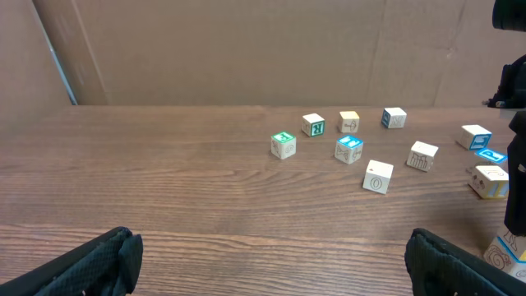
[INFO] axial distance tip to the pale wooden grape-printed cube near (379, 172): 8.9 inches
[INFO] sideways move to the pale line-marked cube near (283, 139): 1.2 inches to the right
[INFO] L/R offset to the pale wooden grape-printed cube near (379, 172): 5.9 inches to the right
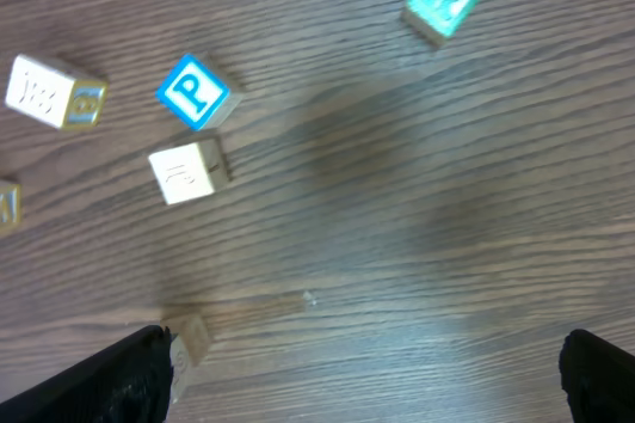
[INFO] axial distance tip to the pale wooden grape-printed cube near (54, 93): 5.6 inches
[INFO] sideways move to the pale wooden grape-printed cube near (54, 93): 6.9 inches to the left
